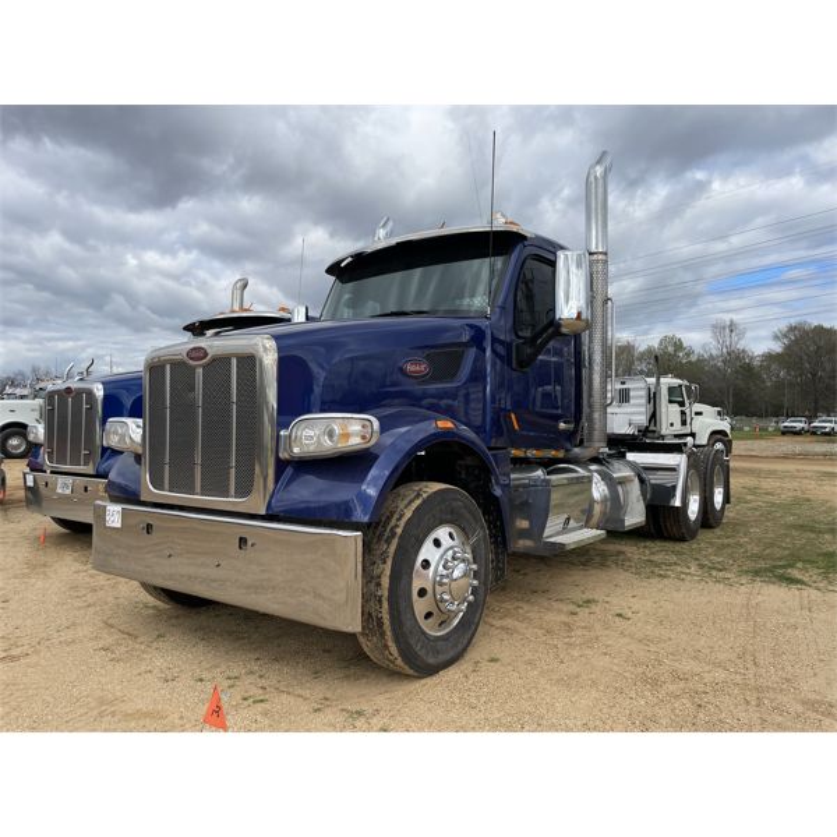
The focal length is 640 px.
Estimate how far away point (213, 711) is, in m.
2.936
